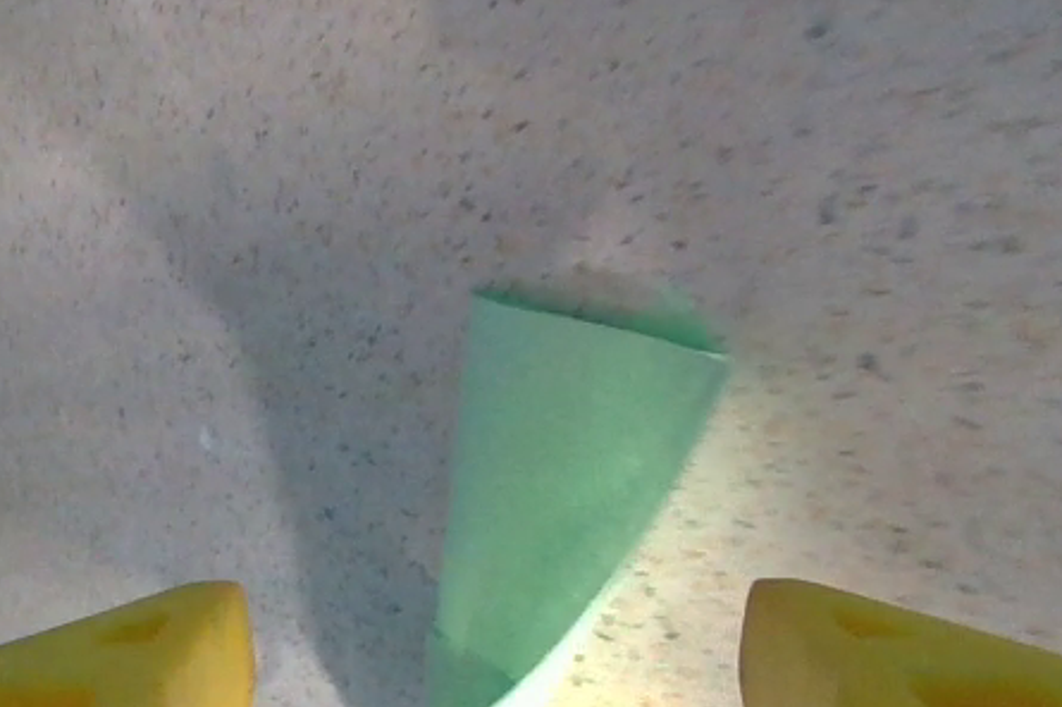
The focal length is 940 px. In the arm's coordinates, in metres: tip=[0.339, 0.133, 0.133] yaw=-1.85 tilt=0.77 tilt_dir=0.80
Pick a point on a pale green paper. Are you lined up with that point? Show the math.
Pale green paper: pixel (585, 402)
Where the gripper would land if lowered straight down: (895, 391)
Error right in the picture ≈ -0.075 m
Error up in the picture ≈ -0.013 m
Picture right, in the arm's axes = (cos(yaw), sin(yaw)) = (cos(-1.85), sin(-1.85)) = (-0.276, -0.961)
Picture up, in the arm's axes = (-sin(yaw), cos(yaw)) = (0.961, -0.276)
Move = error right × picture right + error up × picture up = -0.075 × (-0.276, -0.961) + (-0.013) × (0.961, -0.276) = (0.008, 0.076) m
Target = tip + move = (0.339, 0.133) + (0.008, 0.076) = (0.347, 0.209) m
Length of the move = √(0.008² + 0.076²) = 0.076 m
Lined up (within 0.02 m)? 0.076 ≥ 0.02, so no
